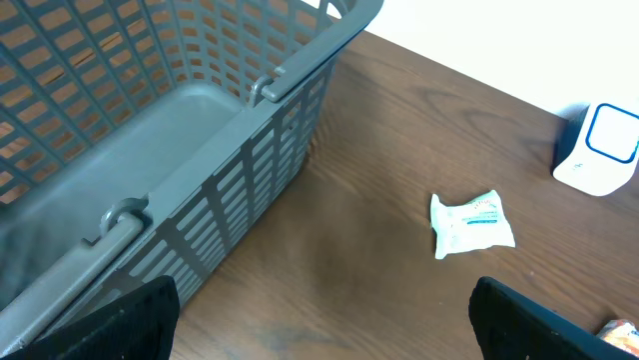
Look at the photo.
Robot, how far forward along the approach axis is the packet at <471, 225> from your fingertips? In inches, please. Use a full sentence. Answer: Looking down the gripper's axis, the fingertips are behind the packet at <471, 225> by 11.5in.
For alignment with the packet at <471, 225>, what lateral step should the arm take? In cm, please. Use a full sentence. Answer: The left/right gap between the gripper fingers and the packet at <471, 225> measures 20.1cm to the right.
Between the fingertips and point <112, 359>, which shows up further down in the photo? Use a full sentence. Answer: Point <112, 359> is further down in the photo.
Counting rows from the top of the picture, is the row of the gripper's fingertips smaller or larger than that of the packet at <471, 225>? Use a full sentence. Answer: The row number is larger for the gripper's fingertips.
